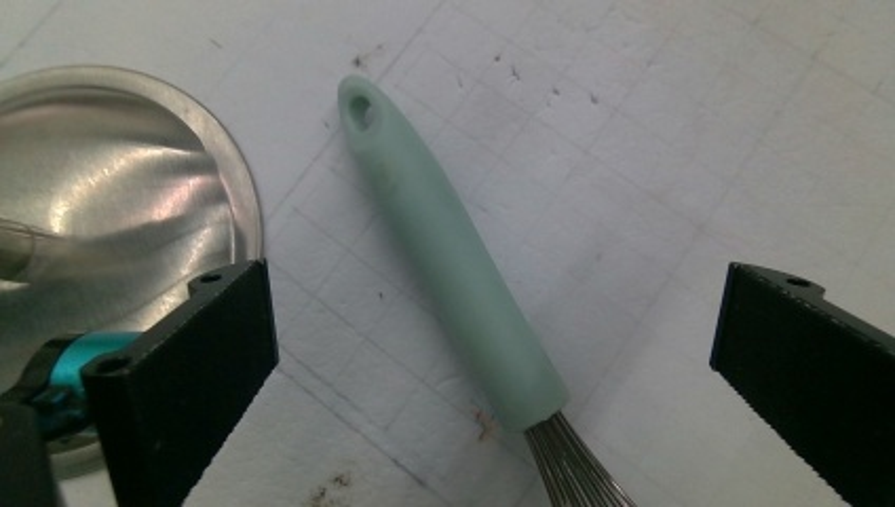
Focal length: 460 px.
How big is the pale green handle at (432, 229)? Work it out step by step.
Real size ≈ 12.4 cm
Endpoints: (348, 79), (540, 420)
Apparent size = sqrt((540 - 348)^2 + (420 - 79)^2) = 391 px
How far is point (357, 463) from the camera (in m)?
0.140
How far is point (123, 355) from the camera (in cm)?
5.7
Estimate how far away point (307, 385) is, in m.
0.146
